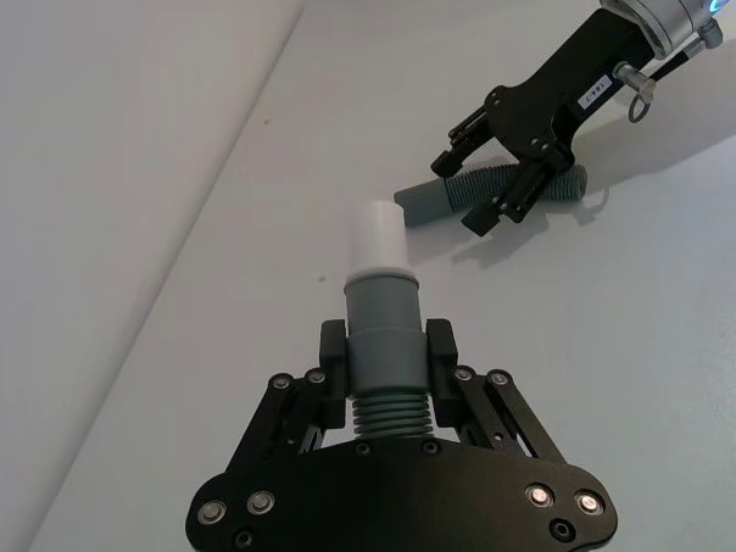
> Depth of the point at column 196, row 323 from the viewer? Measure in metres.
0.383
> Kindly provide the distance between the point at column 522, row 374 and the point at column 673, row 208. Measure in metres.
0.146
> which is deeper the point at column 522, row 374 or the point at column 38, row 429
point at column 38, row 429
> Depth-wise, how much farther is the point at column 54, row 154 than the point at column 479, row 230? Measure in metres.
0.048
> Order the point at column 673, row 208 and the point at column 56, row 262 by distance to the camera: which is closest?
point at column 673, row 208
> Give me the direct distance from the point at column 479, row 230 to the point at column 54, row 154. Measure in metres.
0.316
> I'd like to know the distance between the point at column 56, row 262 and the point at column 196, row 323. Measure in metres.
0.110
